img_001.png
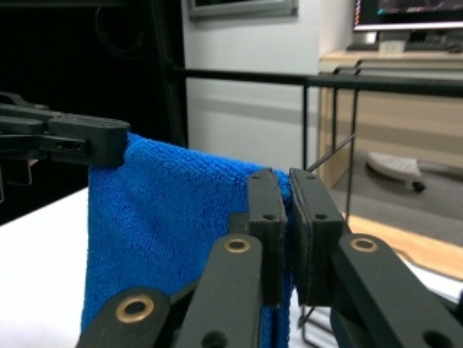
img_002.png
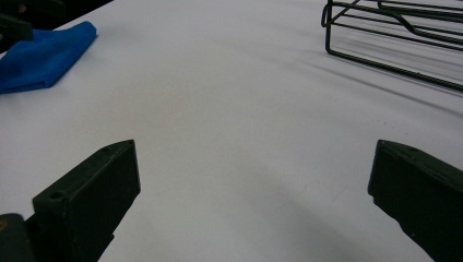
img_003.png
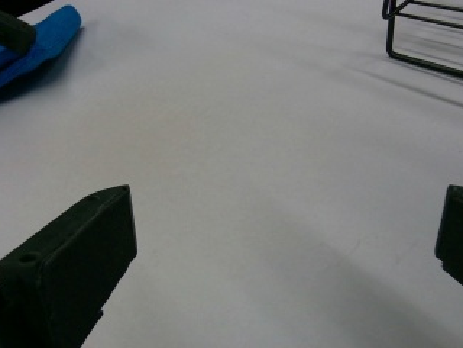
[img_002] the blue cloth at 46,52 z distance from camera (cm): 38.1
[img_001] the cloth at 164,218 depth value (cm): 17.0
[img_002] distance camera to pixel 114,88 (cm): 29.6
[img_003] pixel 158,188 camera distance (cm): 20.5
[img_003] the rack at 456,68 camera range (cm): 20.1
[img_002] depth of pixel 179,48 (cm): 32.8
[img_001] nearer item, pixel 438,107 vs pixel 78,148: pixel 78,148
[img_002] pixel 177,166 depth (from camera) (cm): 19.4
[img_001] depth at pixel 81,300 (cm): 39.9
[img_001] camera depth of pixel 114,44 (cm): 154.4
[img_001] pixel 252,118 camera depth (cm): 175.7
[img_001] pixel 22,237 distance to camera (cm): 53.9
